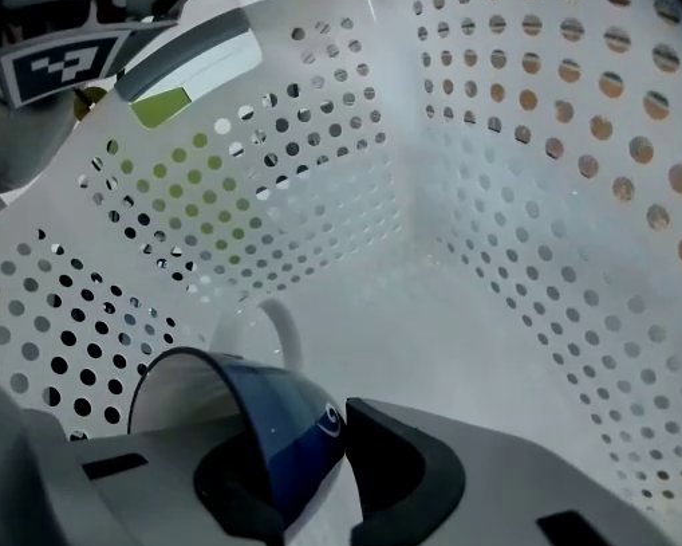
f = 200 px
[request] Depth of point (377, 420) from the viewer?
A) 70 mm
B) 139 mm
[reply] A)
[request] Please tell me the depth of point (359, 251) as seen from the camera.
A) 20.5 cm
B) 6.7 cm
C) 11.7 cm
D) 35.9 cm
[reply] A)
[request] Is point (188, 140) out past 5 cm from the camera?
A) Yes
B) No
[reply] A)
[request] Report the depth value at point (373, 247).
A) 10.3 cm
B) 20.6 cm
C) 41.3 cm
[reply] B)
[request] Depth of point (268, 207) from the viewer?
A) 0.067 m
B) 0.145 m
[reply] B)
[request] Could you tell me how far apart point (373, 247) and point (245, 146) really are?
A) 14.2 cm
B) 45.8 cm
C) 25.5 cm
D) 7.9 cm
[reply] A)
